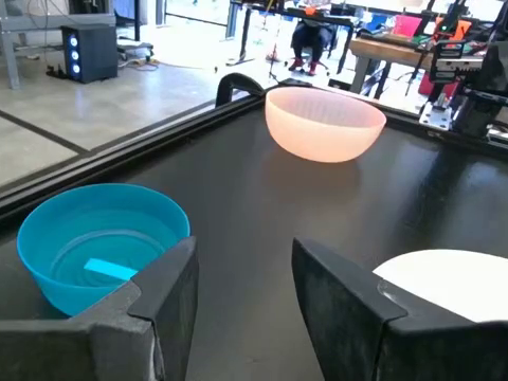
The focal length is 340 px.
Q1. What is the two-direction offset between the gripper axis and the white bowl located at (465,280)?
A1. 136 mm to the right and 60 mm down

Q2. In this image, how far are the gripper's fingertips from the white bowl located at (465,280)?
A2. ~165 mm

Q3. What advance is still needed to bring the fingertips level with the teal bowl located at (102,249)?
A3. ~169 mm

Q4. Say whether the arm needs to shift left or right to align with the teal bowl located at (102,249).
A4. Left

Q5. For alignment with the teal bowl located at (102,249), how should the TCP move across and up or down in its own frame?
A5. 109 mm to the left and 93 mm down

